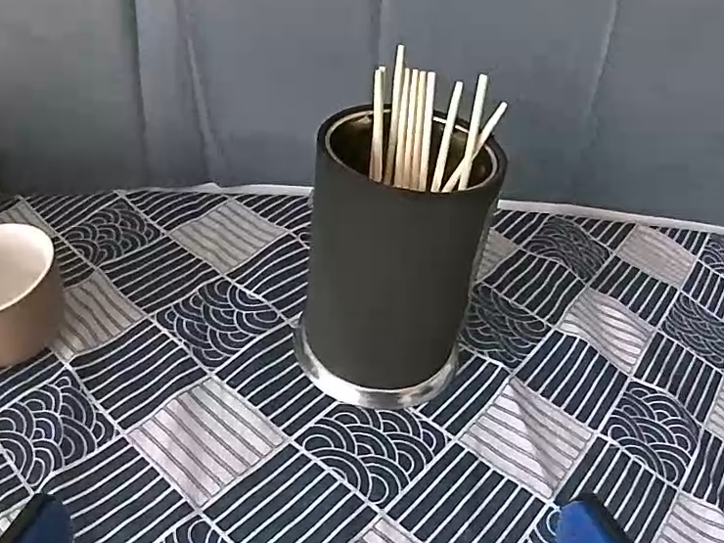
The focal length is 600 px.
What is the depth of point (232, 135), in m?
0.523
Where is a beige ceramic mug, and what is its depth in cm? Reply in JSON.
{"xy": [11, 314], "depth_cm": 35.7}
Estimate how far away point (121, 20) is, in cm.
43.9
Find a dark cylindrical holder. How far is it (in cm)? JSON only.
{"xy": [391, 270], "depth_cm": 32.2}
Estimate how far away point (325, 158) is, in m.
0.308
